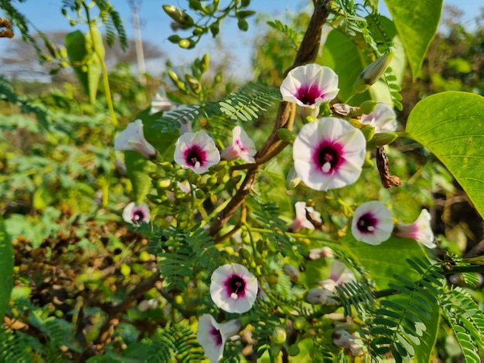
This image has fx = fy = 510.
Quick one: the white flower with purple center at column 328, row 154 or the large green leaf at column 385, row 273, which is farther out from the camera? large green leaf
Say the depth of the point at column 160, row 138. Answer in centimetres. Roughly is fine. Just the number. 51
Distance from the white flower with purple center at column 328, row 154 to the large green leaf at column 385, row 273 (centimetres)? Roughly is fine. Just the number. 19
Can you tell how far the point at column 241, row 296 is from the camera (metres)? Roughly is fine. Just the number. 0.41
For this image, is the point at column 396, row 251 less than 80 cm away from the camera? Yes.
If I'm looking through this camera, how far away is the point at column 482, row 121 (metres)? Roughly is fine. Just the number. 0.38
